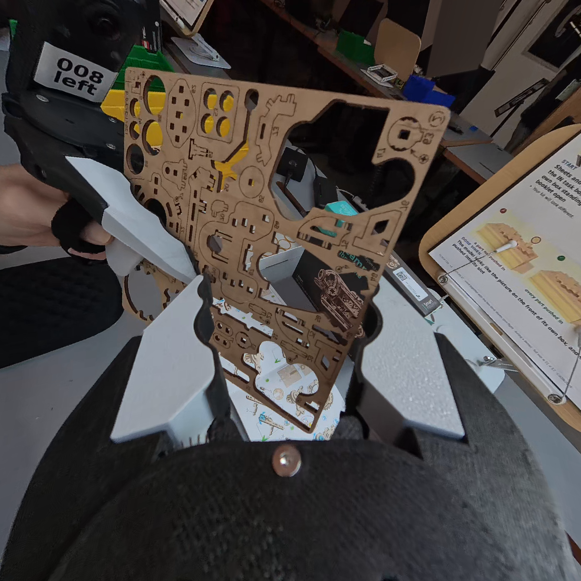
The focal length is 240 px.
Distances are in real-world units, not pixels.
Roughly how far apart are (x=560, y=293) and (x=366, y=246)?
1.175 feet

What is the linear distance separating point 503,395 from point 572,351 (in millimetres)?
213

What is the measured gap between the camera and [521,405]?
1.506 feet

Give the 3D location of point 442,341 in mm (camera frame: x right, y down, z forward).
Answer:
(52, 18, 84)

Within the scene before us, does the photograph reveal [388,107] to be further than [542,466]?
No

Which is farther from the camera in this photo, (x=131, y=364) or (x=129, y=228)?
(x=129, y=228)

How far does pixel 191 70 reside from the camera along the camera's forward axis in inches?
33.80

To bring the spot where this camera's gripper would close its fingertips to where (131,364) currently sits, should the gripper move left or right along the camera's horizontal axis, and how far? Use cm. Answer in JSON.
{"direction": "left", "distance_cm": 4.8}

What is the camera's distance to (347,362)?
404 millimetres

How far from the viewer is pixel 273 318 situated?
5.49 inches

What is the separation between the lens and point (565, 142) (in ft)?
0.946

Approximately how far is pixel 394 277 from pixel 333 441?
26.5cm

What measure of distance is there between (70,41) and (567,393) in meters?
0.563

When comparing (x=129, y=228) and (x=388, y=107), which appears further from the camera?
(x=129, y=228)

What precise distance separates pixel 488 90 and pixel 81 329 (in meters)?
4.986

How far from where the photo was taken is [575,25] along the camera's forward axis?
2.615 m

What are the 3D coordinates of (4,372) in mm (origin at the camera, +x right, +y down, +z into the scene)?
(-316, 91, 269)

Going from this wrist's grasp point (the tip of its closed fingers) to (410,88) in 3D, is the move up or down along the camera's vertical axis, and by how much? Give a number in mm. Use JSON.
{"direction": "up", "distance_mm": 1308}

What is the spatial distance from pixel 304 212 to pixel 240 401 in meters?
0.435

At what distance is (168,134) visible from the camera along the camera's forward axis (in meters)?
0.140

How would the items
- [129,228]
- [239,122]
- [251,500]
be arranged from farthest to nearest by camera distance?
[129,228], [239,122], [251,500]

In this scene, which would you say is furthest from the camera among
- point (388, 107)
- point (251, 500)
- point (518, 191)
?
point (518, 191)

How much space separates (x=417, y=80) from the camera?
154.9 centimetres

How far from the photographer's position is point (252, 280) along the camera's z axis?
14.0 centimetres

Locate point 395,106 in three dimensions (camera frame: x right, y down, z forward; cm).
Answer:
(3.9, -6.8, 9.1)

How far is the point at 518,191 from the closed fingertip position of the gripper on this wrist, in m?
0.360

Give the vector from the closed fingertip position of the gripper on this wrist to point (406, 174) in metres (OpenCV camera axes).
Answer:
(1.292, -1.274, 2.557)
